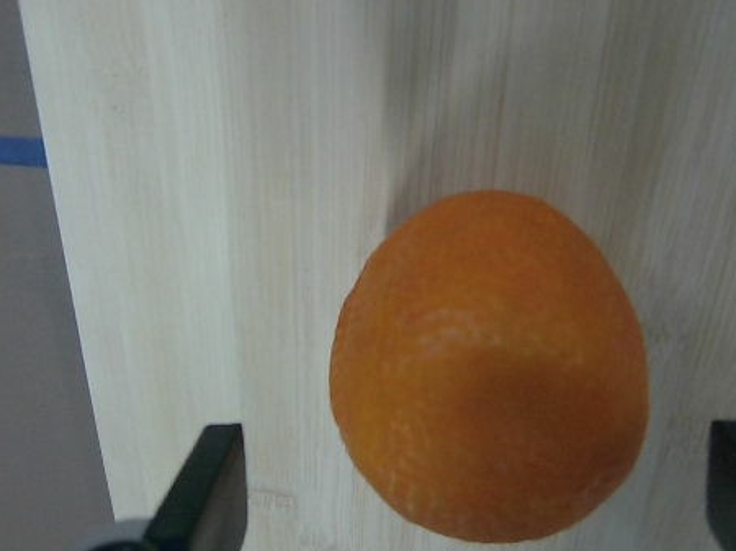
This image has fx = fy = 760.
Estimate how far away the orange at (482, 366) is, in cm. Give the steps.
True span ≈ 7.3 cm
Opposite edges: (394, 233), (583, 517)
Span in the image = sqrt((583 - 394)^2 + (517 - 233)^2) = 341 px
Depth = focal length * true span / span in the image = 760 * 7.3 / 341 = 16.3 cm
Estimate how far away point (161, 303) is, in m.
0.24
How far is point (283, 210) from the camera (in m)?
0.22
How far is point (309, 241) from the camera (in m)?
0.22
